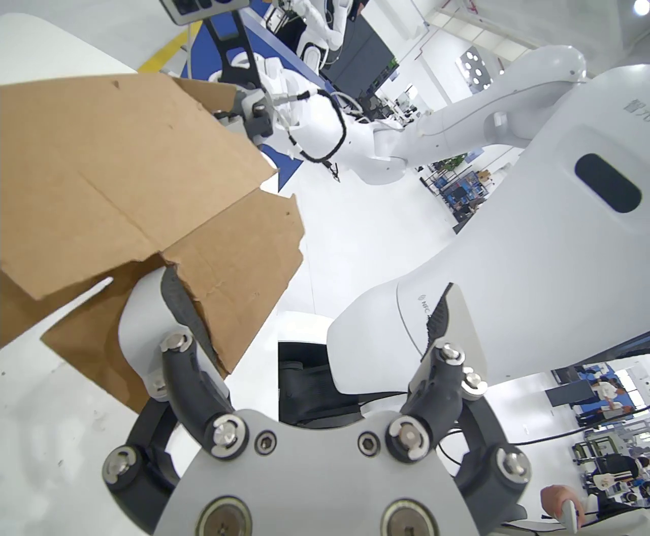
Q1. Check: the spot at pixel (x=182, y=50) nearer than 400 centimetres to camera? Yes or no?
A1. yes

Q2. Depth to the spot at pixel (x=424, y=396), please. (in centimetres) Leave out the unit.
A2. 7.3

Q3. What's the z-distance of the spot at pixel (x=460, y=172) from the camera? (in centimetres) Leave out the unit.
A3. 600.7

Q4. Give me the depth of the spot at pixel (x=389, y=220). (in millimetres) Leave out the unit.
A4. 3619

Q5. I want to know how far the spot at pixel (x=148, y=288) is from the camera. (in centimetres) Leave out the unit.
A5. 8.9

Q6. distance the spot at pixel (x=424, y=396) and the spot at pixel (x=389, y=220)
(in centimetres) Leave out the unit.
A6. 379.5

